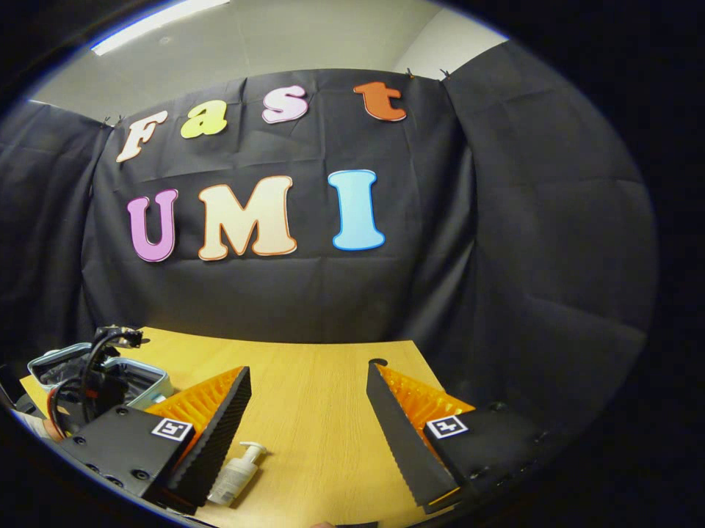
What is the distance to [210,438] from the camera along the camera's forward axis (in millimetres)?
54

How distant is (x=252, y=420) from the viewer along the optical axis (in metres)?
0.347

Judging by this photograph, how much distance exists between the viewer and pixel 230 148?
28.59 inches

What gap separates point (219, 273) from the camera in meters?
0.743

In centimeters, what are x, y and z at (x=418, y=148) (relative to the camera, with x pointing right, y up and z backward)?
(26.8, 48.8, -76.7)

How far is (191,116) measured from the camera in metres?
0.686

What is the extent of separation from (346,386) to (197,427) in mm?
522

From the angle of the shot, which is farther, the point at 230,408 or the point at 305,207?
the point at 305,207

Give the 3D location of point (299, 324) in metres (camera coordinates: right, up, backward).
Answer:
(-0.181, -0.241, -0.783)

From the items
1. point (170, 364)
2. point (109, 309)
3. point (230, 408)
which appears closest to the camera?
point (230, 408)

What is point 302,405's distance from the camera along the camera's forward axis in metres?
0.420

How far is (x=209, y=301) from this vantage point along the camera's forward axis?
74.4cm

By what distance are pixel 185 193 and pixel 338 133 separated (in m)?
0.648

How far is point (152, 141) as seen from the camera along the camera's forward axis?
65.8 cm

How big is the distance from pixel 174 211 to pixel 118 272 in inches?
18.79

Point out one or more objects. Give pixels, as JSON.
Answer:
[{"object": "pump bottle", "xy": [236, 472]}]

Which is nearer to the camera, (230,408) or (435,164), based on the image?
(230,408)

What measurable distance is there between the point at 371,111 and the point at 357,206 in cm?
48.2
